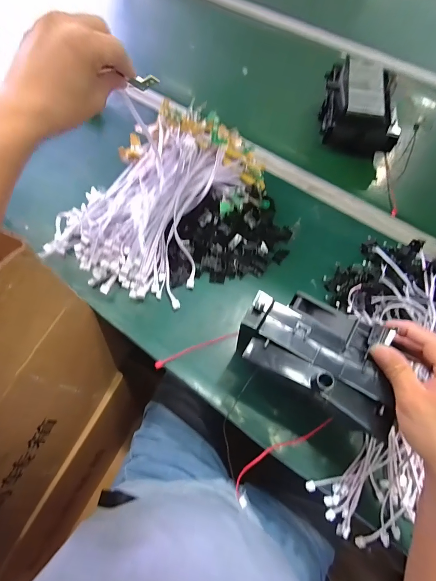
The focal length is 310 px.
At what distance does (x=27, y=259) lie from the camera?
1.055 ft

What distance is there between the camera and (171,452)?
550mm

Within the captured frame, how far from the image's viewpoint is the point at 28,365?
0.383 m

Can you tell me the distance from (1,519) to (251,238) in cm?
57.2

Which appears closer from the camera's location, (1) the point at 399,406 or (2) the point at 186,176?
(1) the point at 399,406

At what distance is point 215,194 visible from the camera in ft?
1.670

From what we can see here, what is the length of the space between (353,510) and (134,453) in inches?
15.24

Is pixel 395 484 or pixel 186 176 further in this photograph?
pixel 186 176

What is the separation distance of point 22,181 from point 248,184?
1.330 ft

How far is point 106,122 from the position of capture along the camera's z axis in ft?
2.152

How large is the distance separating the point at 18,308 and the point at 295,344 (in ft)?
0.985

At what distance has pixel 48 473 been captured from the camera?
54.4 cm

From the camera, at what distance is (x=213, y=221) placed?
0.502 metres

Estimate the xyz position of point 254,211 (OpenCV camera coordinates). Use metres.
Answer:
(0.060, -0.130, 0.507)

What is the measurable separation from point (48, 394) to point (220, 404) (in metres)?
0.251

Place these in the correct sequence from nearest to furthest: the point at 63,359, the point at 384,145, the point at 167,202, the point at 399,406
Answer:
the point at 399,406 < the point at 63,359 < the point at 167,202 < the point at 384,145

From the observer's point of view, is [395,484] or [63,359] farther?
[63,359]

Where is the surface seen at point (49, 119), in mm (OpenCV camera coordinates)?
(-133, -135, 244)

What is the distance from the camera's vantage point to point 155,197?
0.485m

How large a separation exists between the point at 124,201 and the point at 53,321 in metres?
0.203

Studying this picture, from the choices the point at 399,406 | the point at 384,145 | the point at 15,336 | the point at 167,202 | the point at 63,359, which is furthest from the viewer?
the point at 384,145

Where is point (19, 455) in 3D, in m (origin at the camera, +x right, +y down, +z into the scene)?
(-0.284, 0.236, 0.443)

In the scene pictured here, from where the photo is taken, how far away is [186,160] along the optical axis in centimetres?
51.0
